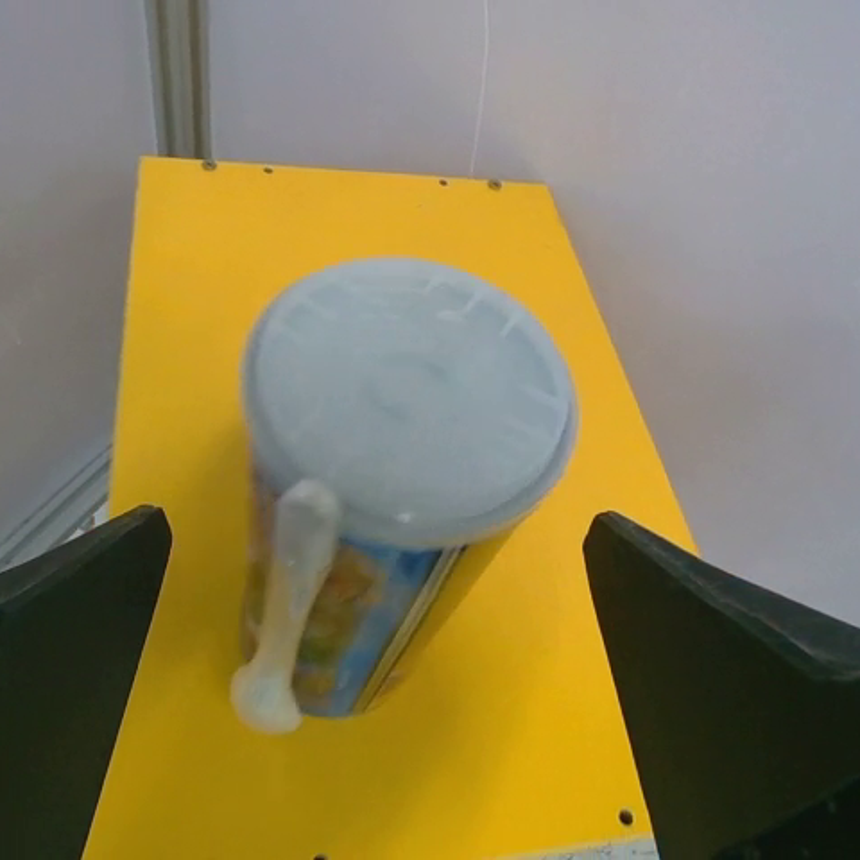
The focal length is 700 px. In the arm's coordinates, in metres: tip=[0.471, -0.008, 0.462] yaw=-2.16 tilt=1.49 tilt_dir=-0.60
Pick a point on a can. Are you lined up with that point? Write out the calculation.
Can: pixel (409, 395)
Spot straight below the gripper: (367, 526)
Offset right in the image ≈ 0.001 m
Offset up in the image ≈ 0.006 m
Image right, in the arm's axes = (cos(yaw), sin(yaw)) = (cos(-2.16), sin(-2.16)) = (-0.556, -0.831)
Image up, in the arm's axes = (-sin(yaw), cos(yaw)) = (0.831, -0.556)
Move = offset right · image right + offset up · image up = 0.001 · (-0.556, -0.831) + 0.006 · (0.831, -0.556) = (0.004, -0.004) m
New position = tip + move = (0.471, -0.008) + (0.004, -0.004) = (0.475, -0.012) m
Length of the move = √(0.004² + (-0.004)²) = 0.006 m
Lined up (within 0.02 m)? 0.006 < 0.02, so yes
